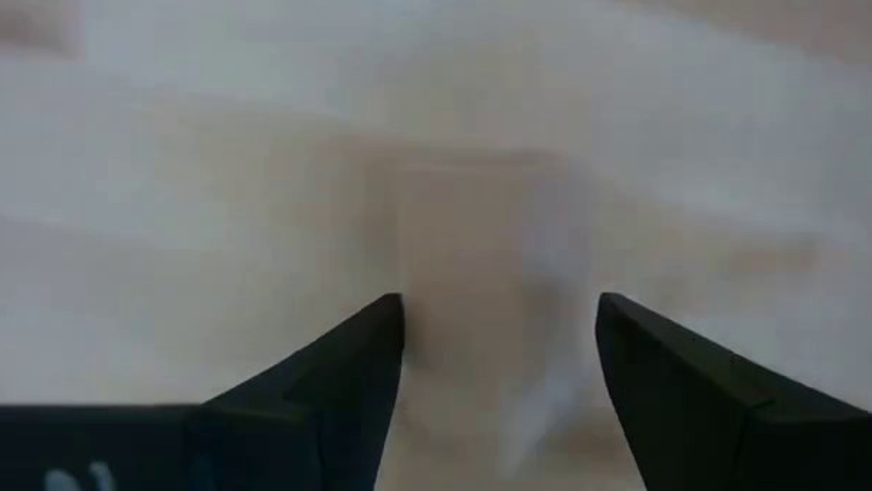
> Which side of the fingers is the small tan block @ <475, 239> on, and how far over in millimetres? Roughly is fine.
left 7mm
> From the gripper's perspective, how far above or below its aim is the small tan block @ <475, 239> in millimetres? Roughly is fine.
up 12mm
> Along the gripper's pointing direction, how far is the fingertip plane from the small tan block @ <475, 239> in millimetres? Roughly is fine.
18mm
